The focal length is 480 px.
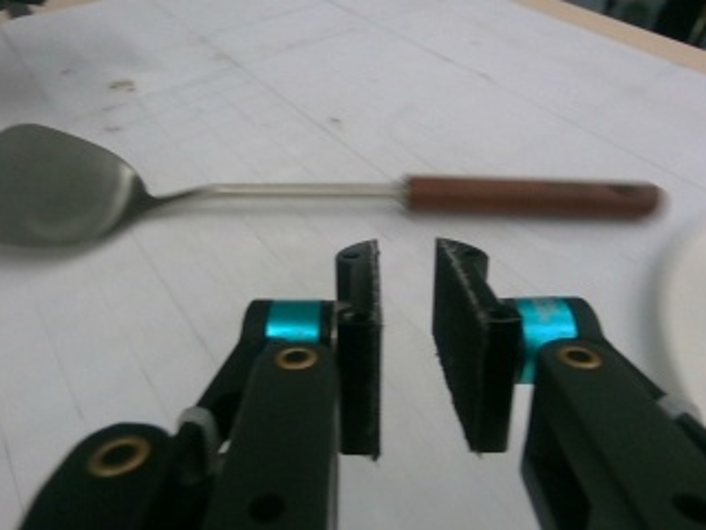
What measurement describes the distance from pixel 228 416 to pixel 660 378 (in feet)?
0.518

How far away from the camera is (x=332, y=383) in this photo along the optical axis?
0.215 feet

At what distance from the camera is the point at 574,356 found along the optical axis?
0.234ft

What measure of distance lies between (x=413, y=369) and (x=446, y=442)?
2.9cm

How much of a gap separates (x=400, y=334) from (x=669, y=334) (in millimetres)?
97

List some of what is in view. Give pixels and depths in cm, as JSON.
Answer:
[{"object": "spatula", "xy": [276, 193], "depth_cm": 24.9}]

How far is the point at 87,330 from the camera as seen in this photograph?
0.634ft

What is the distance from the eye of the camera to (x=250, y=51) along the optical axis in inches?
14.63

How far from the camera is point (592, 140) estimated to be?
27.8cm

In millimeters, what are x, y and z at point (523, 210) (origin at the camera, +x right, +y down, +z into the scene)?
(83, -26, 232)

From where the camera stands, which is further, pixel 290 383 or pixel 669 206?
pixel 669 206

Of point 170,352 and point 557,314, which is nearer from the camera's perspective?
point 557,314

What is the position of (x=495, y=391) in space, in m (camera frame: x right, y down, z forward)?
(0.024, 0.022, 0.081)

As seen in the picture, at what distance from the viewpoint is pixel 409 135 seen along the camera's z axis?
0.285 metres

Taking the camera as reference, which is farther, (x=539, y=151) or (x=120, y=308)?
(x=539, y=151)

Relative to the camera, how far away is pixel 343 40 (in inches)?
15.09

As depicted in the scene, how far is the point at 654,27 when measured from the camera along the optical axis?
1.343 metres

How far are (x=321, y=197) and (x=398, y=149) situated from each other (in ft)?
0.198
